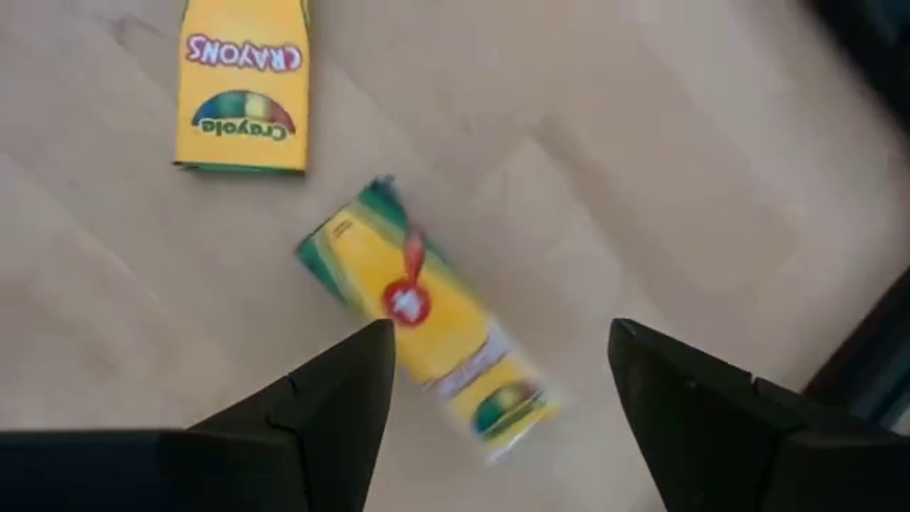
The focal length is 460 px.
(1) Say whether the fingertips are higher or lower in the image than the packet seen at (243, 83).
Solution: Lower
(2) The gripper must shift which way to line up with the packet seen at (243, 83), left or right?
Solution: Left
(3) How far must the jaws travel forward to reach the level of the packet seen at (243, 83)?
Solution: 5.3 centimeters
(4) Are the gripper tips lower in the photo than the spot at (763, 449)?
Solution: No
